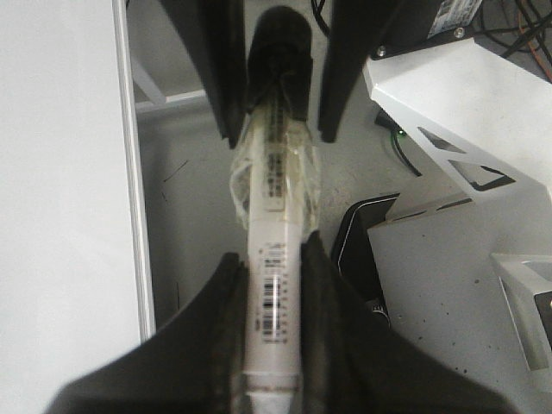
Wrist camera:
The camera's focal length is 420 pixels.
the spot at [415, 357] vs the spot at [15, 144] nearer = the spot at [415, 357]
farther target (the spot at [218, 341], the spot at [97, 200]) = the spot at [97, 200]
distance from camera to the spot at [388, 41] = 0.37 m
